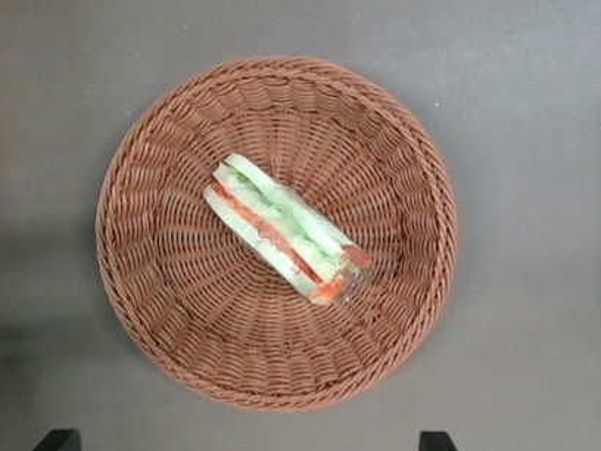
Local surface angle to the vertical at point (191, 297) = 87 deg
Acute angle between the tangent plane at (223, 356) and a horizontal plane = 55 deg
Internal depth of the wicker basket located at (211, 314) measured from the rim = 4.7cm
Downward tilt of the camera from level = 80 deg
